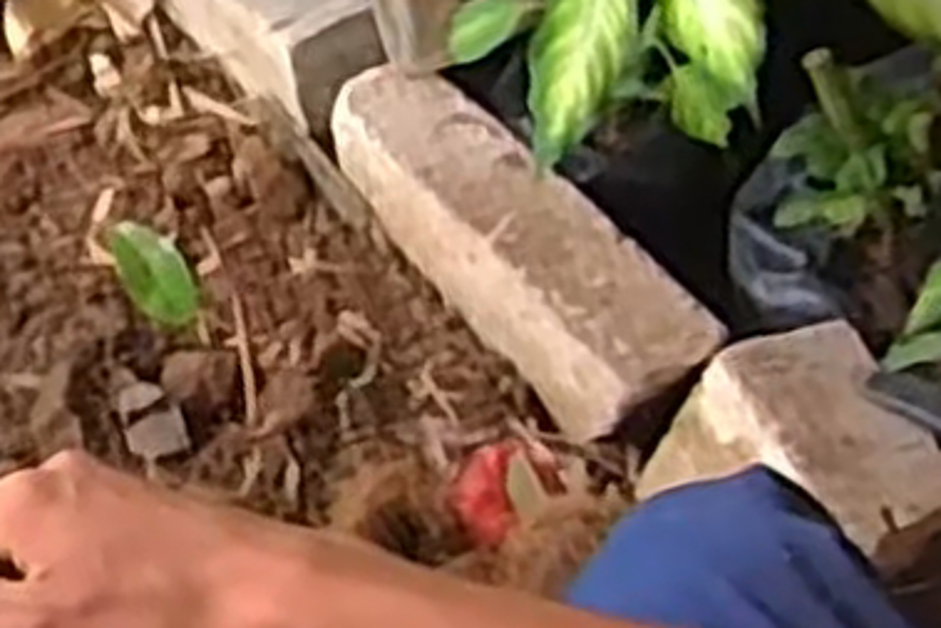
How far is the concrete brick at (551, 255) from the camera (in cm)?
114.4
